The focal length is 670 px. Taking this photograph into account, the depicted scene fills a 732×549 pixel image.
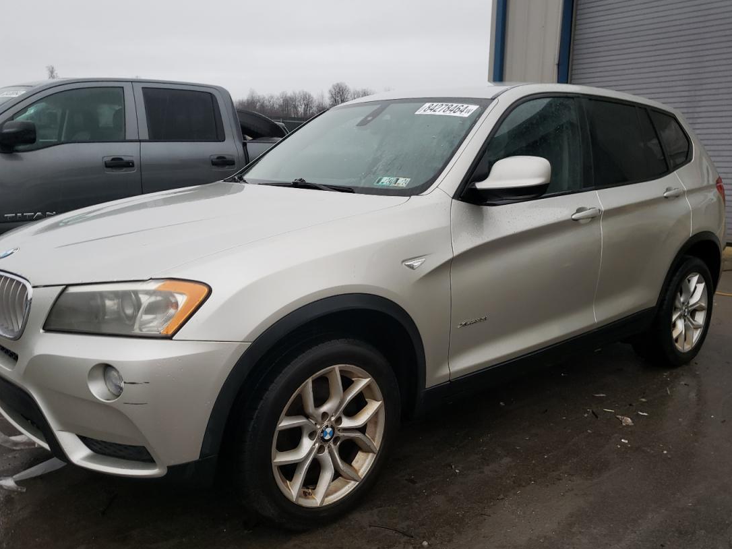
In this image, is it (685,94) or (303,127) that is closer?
(303,127)

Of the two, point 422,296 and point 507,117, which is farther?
point 507,117

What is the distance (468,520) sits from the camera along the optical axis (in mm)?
2597

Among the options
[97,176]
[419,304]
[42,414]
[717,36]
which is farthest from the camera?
[717,36]

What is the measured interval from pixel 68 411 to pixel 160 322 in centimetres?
43

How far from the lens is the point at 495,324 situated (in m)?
2.92

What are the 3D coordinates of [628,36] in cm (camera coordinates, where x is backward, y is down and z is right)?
(-1010, -355, 391)

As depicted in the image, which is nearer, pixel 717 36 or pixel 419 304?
pixel 419 304

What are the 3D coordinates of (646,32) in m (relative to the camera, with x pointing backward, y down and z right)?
(-9.92, -3.53, 4.10)

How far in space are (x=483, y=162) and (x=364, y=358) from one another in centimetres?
107

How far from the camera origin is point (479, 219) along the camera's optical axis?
2822 millimetres

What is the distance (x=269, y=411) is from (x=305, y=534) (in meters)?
0.60

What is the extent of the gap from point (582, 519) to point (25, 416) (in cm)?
208

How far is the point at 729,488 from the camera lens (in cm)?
289

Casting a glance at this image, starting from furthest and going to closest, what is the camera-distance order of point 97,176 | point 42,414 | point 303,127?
point 97,176 → point 303,127 → point 42,414

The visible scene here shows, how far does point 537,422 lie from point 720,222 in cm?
199

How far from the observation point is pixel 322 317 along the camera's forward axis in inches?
92.5

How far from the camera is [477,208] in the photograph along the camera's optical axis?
9.29 ft

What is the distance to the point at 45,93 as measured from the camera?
18.1ft

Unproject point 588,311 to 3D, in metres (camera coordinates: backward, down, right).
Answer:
(-3.45, 0.19, 1.13)

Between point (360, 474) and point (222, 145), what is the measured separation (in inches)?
176

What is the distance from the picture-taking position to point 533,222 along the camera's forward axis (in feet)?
9.95

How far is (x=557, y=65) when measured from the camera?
10.6 m
